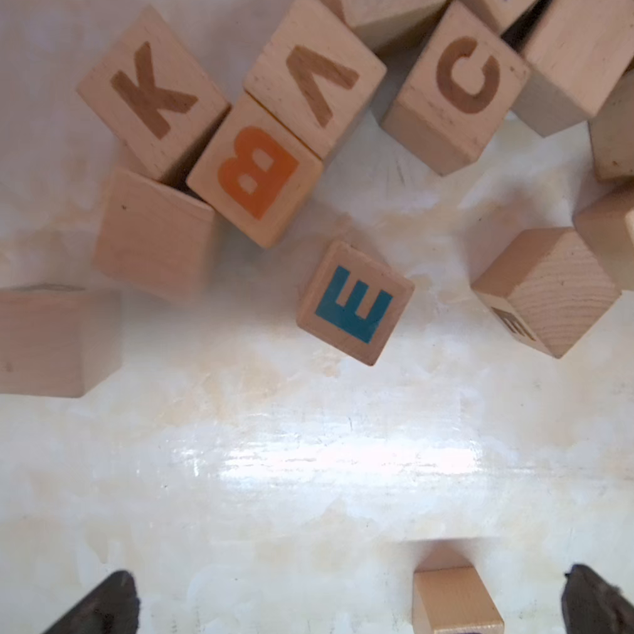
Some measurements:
Input: For alignment with the light-wood letter block at (47, 327), how should the TCP move across and up or down in its own frame? [centimeters]
Output: Left by 8.9 cm, up by 3.7 cm
Input: how far forward along the gripper's pointing direction is the light-wood letter block at (47, 327) relative to the finger tips
[centimeters]
Output: Approx. 5.4 cm
